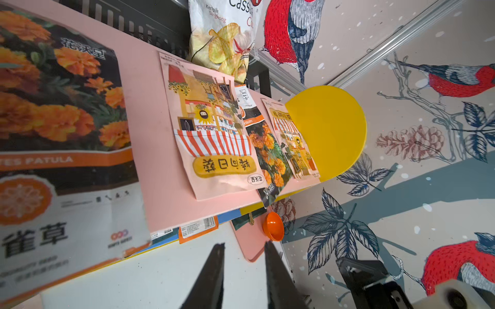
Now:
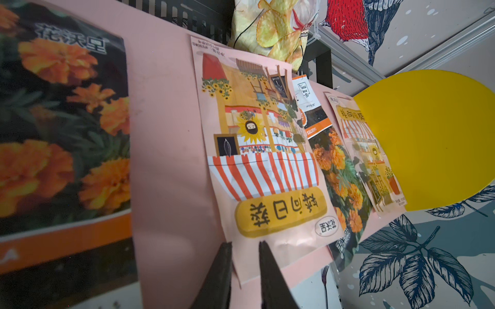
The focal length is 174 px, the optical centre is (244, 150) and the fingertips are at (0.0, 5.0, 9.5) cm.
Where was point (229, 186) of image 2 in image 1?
[188, 148]
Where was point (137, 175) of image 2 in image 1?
[131, 132]
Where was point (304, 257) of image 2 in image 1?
[238, 192]
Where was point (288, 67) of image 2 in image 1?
[231, 79]
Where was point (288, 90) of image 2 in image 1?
[231, 94]
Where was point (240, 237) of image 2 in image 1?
[196, 177]
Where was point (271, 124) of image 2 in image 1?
[218, 114]
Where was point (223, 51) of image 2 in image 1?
[183, 64]
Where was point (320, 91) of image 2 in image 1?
[258, 97]
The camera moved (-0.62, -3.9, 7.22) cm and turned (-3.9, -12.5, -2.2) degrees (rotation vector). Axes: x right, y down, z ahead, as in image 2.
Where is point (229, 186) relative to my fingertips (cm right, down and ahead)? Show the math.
In image 1: (188, 148)
Lens distortion: small
With the camera's turn undone = (188, 148) rotated by (3.9, 12.5, 2.2) degrees = (228, 135)
Disparity in y = 135 − 186 = -51 px
Pixels from centre = 135 − 150 = -15 px
Depth = (focal length × move down − pixels from centre × move ahead) / disparity = (174 × (-3.9) − (-15) × 7.22) / (-51) = (-678.6 − (-108.3)) / (-51) = -570.3 / (-51) = 11.2 cm
Right of the camera ≈ -1.0 cm
Down from the camera ≈ 2.1 cm
From the fingertips = (right, down, depth) − fingertips = (-1.0, 2.1, 11.2) − (0.0, 5.0, 9.5) = (-1.0, -2.9, 1.7) cm
Between the fingers? no
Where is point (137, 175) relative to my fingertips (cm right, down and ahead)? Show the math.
In image 1: (131, 132)
Lens distortion: small
With the camera's turn undone = (131, 132) rotated by (3.9, 12.5, 2.2) degrees = (179, 119)
Disparity in y = 119 − 175 = -56 px
Pixels from centre = 119 − 150 = -31 px
Depth = (focal length × move down − pixels from centre × move ahead) / disparity = (174 × (-3.9) − (-31) × 7.22) / (-56) = (-678.6 − (-223.82)) / (-56) = -454.78 / (-56) = 8.1 cm
Right of the camera = (x − centre x) × depth / focal length = (137 − 244) × 8.1 / 174 = -5.0 cm
Down from the camera = (y − centre y) × depth / focal length = (175 − 150) × 8.1 / 174 = 1.2 cm
From the fingertips = (right, down, depth) − fingertips = (-5.0, 1.2, 8.1) − (0.0, 5.0, 9.5) = (-5.0, -3.8, -1.4) cm
Between the fingers? no
